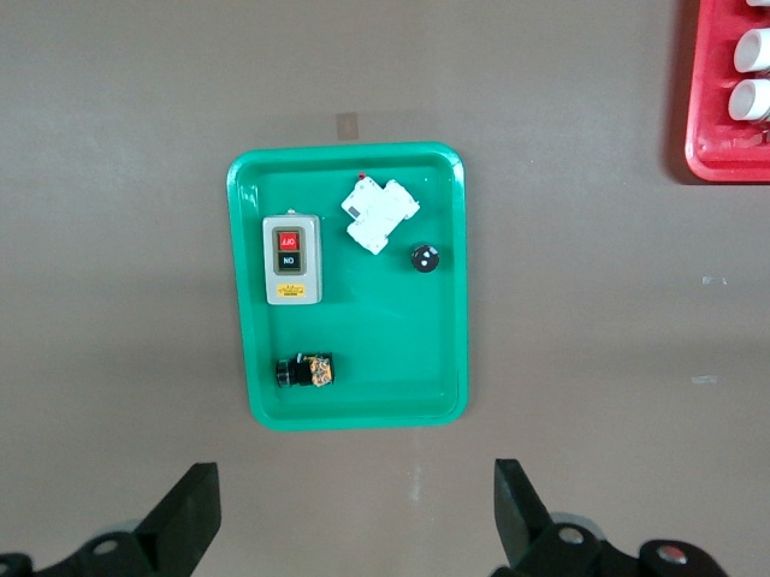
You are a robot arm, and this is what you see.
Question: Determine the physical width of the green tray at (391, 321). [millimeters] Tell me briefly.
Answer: It's about 261 mm across.

